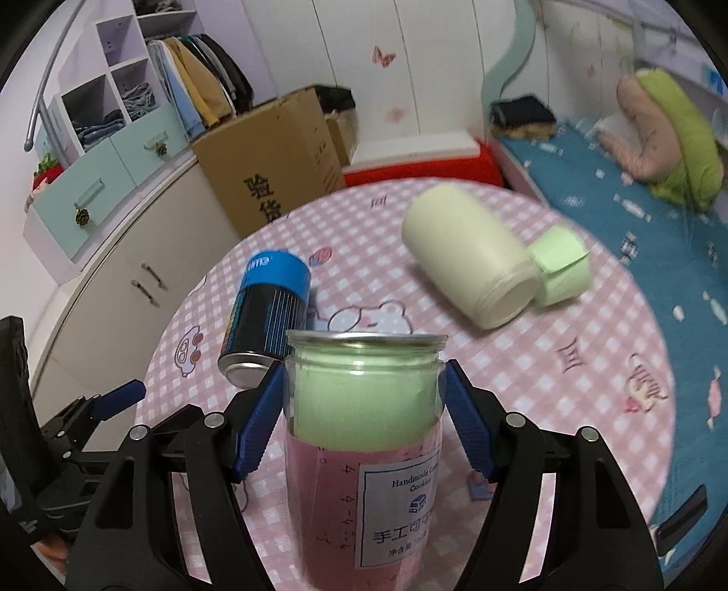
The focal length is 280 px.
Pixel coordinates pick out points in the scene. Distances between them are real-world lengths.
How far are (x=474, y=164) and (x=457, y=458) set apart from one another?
126.7cm

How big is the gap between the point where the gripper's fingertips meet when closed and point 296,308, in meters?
0.104

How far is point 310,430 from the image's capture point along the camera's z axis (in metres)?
0.087

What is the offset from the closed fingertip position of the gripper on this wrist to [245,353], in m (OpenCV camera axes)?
(-0.080, 0.004, 0.041)

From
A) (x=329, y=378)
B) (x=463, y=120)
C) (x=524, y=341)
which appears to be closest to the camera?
(x=329, y=378)

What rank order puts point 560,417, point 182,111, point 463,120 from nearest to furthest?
point 560,417 < point 182,111 < point 463,120

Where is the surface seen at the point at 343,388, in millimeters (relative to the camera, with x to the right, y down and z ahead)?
(-7, 31, 86)

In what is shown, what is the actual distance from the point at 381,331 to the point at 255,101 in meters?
1.588

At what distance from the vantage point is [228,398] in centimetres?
22.1

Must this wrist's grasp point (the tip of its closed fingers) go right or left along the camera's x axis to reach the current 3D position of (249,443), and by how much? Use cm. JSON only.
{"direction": "left", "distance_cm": 3.6}

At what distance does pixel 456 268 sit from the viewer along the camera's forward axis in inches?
7.31

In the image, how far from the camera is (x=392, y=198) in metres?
0.367

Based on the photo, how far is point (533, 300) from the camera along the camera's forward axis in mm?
210

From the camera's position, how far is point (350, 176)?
1237 mm

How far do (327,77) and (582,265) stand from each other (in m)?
1.548

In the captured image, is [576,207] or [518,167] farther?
[518,167]

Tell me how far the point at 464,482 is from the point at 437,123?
163.1 centimetres

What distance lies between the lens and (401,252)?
29.1 cm

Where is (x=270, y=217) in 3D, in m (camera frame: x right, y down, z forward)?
(-0.383, -0.304, 1.065)

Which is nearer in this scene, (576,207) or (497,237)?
(497,237)

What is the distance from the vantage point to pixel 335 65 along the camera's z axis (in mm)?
1106

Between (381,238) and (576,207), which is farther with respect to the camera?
(576,207)

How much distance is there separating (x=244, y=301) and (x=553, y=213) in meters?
0.346

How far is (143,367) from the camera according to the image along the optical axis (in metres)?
0.628

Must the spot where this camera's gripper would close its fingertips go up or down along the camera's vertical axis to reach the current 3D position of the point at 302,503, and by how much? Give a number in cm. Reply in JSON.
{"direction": "down", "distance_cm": 4.5}

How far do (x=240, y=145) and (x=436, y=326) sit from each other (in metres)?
0.936

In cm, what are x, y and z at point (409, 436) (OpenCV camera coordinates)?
(1.5, 4.9, 8.6)
